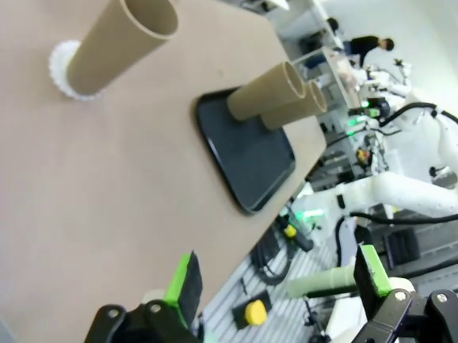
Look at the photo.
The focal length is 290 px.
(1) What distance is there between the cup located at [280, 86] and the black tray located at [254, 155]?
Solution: 18.3 cm
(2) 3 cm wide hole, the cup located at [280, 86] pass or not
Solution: No
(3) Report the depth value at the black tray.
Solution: 66.6 cm
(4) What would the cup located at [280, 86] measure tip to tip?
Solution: 16.9 cm
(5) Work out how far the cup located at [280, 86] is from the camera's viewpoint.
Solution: 55.3 cm
